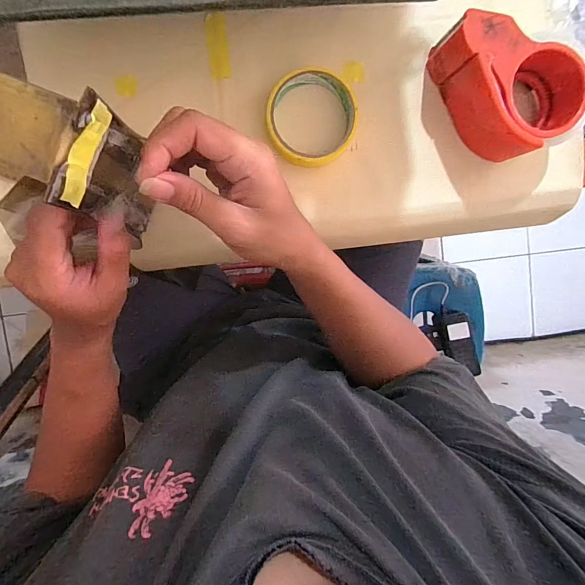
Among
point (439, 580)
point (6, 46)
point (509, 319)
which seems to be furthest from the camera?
point (509, 319)

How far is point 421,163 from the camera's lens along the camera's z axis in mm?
371

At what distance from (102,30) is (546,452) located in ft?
2.856

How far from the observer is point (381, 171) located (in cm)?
37.1

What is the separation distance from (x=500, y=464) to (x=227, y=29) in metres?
0.439

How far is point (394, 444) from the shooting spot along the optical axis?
25.1 cm

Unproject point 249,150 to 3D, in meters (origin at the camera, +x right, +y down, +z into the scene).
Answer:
(-0.028, -0.091, 0.219)

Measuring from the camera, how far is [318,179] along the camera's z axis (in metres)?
0.358

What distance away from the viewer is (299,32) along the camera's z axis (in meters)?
0.348

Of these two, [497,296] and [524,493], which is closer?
[524,493]

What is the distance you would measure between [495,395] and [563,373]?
21.4 centimetres

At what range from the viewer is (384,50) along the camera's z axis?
356mm

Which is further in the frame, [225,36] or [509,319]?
[509,319]

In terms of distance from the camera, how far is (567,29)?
0.375m

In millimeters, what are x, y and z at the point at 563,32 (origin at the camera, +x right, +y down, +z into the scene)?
(278, -269, 374)

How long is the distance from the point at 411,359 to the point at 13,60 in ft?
1.661

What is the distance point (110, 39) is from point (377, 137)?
28.7cm

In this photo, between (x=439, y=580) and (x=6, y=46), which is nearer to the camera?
(x=439, y=580)

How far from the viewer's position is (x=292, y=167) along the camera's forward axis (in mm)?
349

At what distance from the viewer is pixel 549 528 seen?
0.199 m

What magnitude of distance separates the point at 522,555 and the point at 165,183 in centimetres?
28.6

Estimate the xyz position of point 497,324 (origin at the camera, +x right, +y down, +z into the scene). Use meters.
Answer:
(0.743, 0.117, 1.328)

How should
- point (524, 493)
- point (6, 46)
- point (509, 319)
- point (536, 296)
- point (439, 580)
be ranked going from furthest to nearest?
point (536, 296), point (509, 319), point (6, 46), point (524, 493), point (439, 580)
